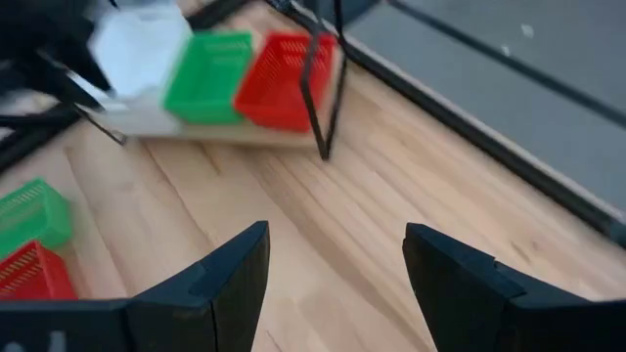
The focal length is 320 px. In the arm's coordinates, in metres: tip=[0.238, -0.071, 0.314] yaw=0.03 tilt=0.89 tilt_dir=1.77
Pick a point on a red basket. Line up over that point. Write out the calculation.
Red basket: at (277, 112)
Spot straight below the gripper: (374, 322)
Gap right in the image ≈ -0.105 m
Gap up in the image ≈ 0.261 m
Image right, in the arm's axes = (cos(yaw), sin(yaw)) = (cos(0.03), sin(0.03)) = (1.000, 0.030)
Image up, in the arm's axes = (-sin(yaw), cos(yaw)) = (-0.030, 1.000)
Move = gap right × image right + gap up × image up = -0.105 × (1.000, 0.030) + 0.261 × (-0.030, 1.000) = (-0.113, 0.258) m
Goal = tip + move = (0.238, -0.071) + (-0.113, 0.258) = (0.125, 0.187) m
Distance to move = √((-0.113)² + 0.258²) = 0.282 m
Lined up already (within 0.02 m)? 0.282 ≥ 0.02, so no
